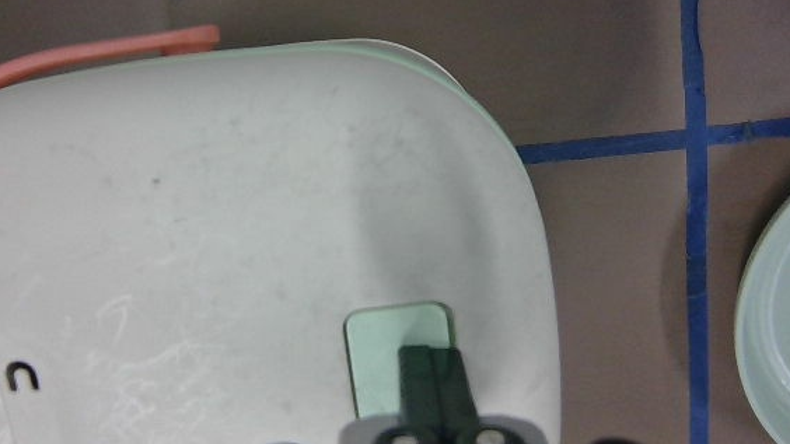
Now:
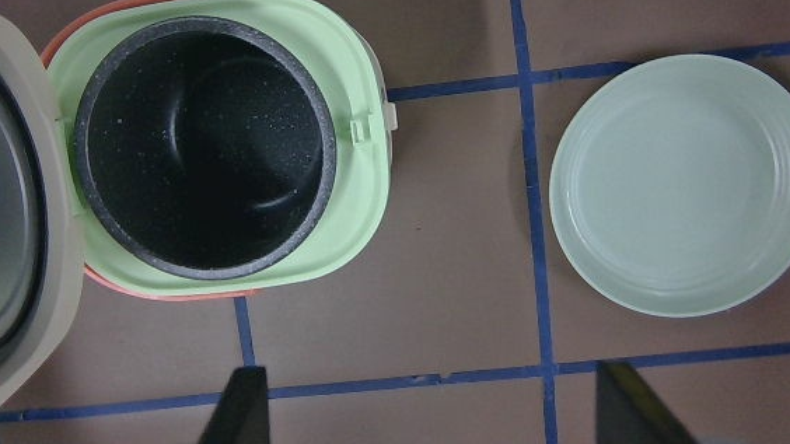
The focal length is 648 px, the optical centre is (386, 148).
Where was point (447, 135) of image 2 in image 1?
[571, 219]
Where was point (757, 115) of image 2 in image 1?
out of view
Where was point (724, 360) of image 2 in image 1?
out of view
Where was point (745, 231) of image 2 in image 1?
out of view
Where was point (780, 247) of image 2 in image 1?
out of view
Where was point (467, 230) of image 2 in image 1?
[594, 356]
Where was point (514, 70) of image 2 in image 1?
[681, 124]
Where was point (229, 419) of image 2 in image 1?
on the gripper
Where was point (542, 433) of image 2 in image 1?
out of view
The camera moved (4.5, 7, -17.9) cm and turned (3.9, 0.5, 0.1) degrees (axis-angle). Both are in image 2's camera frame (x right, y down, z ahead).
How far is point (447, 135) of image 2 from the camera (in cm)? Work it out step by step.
Same point in image 1: (571, 219)
Lens distortion: small
Corrected for the turn = (571, 219) rotated by (-3.9, -0.5, -0.1) degrees = (567, 263)
Disparity in y = 263 - 135 = 128 px
Pixels from centre = 263 - 148 = 115 px
Depth = (focal length * move down - pixels from centre * move ahead) / disparity = (648 * 7 - 115 * (-17.9)) / 128 = (4536 - (-2058.5)) / 128 = 6594.5 / 128 = 51.5 cm
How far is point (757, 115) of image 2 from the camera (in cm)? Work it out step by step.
Same point in image 1: out of view, so can't triangulate
Depth by eye: about 48.6 cm
